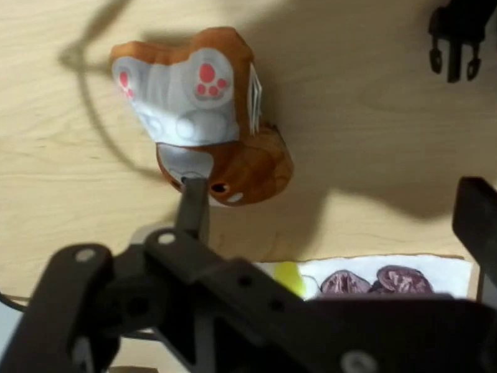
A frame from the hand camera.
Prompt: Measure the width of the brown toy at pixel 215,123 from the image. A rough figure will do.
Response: about 74 mm

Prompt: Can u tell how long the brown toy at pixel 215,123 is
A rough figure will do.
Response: about 106 mm

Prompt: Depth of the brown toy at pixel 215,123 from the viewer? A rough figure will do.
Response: about 261 mm

